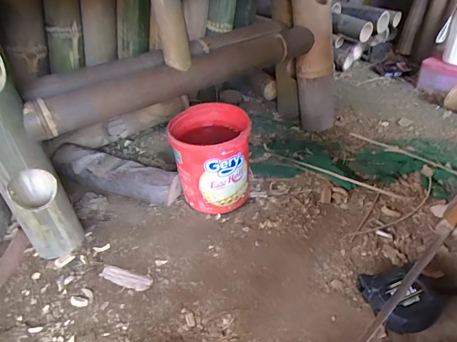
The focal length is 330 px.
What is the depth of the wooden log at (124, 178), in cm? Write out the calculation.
Endpoints: (52, 157), (180, 193)
Actual span ~ 26.8 cm
Span in the image = sqrt((180 - 52)**2 + (193 - 157)**2) = 133 px
Distance = focal length * actual span / span in the image = 330 * 26.8 / 133 = 66.5 cm
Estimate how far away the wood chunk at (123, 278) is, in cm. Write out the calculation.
Endpoints: (101, 271), (151, 286)
Actual span ~ 8.1 cm
Span in the image = sqrt((151 - 101)**2 + (286 - 271)**2) = 52 px
Distance = focal length * actual span / span in the image = 330 * 8.1 / 52 = 51.4 cm
